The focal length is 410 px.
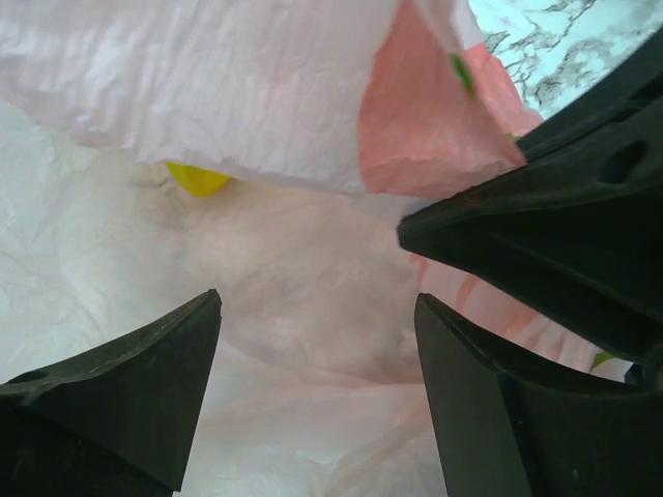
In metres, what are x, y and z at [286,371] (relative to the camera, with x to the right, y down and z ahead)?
(-0.029, 0.071, 0.244)

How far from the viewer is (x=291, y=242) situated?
9.99 inches

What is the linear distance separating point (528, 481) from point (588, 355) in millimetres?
246

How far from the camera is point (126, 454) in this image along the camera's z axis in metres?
0.083

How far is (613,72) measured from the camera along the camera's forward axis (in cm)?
9.3

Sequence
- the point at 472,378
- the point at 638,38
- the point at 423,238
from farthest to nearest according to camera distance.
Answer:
the point at 638,38, the point at 423,238, the point at 472,378

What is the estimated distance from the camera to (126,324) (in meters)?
0.232

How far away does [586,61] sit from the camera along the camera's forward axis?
310 millimetres

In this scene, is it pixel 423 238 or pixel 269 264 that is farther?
pixel 269 264

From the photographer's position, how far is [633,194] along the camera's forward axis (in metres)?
0.074

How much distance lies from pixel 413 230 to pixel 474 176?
3.1 centimetres

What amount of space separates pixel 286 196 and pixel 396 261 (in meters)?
0.082

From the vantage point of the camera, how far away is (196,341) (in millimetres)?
124

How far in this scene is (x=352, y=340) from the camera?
0.829ft

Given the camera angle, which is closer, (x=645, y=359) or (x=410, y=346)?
(x=645, y=359)

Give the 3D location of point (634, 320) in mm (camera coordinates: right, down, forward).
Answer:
(82, 18, 109)

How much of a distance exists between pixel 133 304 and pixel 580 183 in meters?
0.229
